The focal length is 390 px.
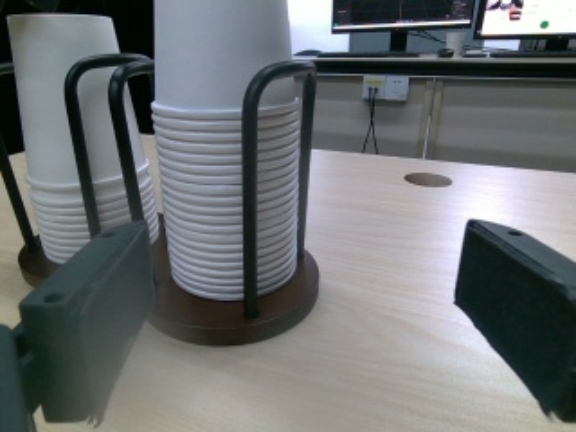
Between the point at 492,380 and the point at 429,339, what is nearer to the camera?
the point at 492,380

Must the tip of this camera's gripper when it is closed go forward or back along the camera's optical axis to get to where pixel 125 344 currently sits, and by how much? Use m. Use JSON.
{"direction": "back", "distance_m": 0.030}

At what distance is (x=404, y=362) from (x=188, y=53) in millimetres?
168

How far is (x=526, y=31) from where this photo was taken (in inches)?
61.19

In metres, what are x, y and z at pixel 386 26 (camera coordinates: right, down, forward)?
(0.443, -0.861, 1.784)

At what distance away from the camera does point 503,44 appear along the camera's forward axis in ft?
5.522

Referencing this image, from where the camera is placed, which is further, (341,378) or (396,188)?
(396,188)

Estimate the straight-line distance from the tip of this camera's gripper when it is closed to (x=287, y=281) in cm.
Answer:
11.3

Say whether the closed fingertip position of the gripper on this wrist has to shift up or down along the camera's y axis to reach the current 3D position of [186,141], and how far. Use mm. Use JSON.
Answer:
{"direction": "up", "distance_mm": 40}

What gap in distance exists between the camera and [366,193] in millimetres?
386

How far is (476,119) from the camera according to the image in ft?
4.844

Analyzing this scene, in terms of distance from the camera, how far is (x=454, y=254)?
10.92 inches

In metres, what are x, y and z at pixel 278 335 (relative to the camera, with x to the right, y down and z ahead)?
(-0.005, 0.061, 0.198)

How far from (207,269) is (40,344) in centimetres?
13.5

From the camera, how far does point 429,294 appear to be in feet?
0.766

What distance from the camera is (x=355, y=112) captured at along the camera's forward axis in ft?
5.282

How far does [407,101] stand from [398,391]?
1523 mm

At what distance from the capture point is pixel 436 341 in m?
0.196

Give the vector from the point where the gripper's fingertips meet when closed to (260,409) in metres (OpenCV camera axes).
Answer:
(-0.015, 0.072, 0.046)

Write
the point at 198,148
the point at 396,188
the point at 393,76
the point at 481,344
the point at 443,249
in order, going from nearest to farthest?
1. the point at 198,148
2. the point at 481,344
3. the point at 443,249
4. the point at 396,188
5. the point at 393,76

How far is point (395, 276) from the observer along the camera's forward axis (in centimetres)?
25.1

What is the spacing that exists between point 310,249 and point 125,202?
0.129 m

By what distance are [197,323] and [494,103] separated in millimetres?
1545

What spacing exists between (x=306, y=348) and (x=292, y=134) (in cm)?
10.5

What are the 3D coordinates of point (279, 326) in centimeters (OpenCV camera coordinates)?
(-0.4, 5.6, 19.7)

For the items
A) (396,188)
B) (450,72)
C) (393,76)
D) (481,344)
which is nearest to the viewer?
(481,344)
